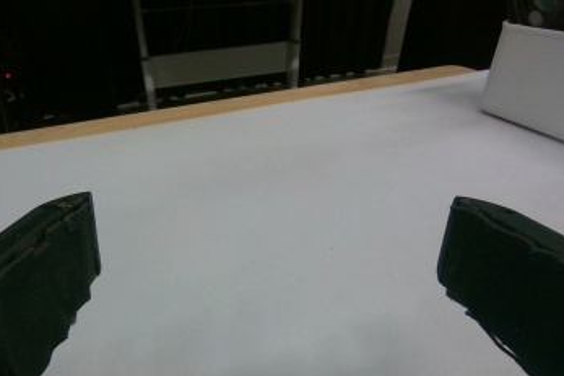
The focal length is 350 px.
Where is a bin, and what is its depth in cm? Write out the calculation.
Position in the image: (538, 80)
Edges: (529, 127), (545, 29)
Span in the image = √((545 − 529)² + (127 − 29)²) = 99 px
Physical span ≈ 9.3 cm
Distance from the camera = focal length × physical span ÷ span in the image = 350 × 9.3 ÷ 99 = 32.9 cm
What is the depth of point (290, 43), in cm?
178.6
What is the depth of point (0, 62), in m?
1.654
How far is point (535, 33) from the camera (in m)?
0.339
